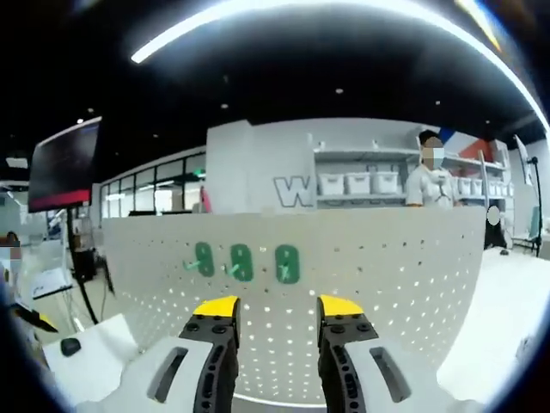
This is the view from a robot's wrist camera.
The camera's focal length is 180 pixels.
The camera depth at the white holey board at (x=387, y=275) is 6.6 inches.
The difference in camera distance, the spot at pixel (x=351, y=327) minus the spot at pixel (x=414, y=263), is -3.7 inches.
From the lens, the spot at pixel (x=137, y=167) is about 157.1 inches away.
